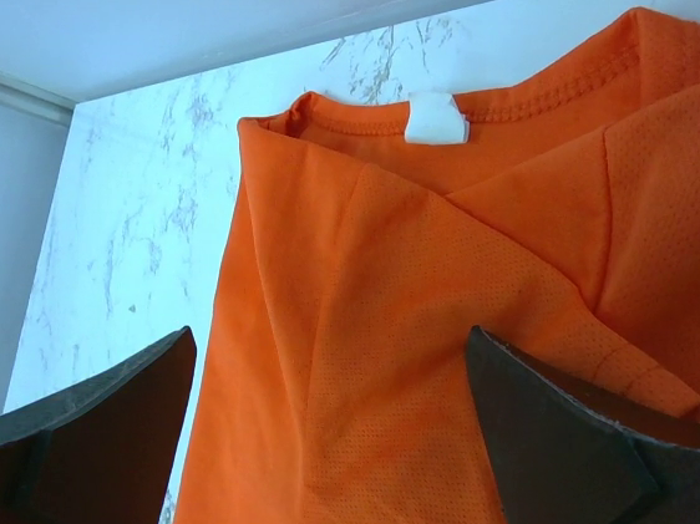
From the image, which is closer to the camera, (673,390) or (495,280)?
(673,390)

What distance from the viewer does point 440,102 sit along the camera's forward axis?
17.6 centimetres

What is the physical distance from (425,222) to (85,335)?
0.353 meters

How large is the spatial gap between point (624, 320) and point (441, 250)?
52 mm

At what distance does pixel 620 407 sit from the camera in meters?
0.088

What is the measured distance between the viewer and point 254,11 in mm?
238

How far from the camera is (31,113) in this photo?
55.8cm

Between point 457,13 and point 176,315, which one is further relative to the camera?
point 176,315

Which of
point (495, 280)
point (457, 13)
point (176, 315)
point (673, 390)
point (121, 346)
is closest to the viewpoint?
point (673, 390)

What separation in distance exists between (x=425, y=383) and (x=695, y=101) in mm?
97

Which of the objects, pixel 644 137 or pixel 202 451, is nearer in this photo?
pixel 644 137

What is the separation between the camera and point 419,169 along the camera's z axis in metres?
0.181

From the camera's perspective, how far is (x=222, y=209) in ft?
0.916

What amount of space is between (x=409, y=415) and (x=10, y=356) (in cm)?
61.7

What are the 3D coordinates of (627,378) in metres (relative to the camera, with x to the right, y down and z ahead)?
(0.061, 0.026, 0.107)

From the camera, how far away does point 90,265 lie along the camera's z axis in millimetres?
420

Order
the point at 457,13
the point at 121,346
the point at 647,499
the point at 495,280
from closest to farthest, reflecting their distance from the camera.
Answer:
the point at 647,499
the point at 495,280
the point at 457,13
the point at 121,346

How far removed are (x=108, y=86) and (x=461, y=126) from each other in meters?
0.399

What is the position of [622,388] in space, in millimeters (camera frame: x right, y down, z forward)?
(60, 28, 107)

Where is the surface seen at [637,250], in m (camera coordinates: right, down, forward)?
(0.067, -0.003, 0.114)

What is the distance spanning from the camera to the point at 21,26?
13.46 inches

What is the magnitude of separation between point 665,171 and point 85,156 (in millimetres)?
511

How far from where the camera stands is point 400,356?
0.147 metres
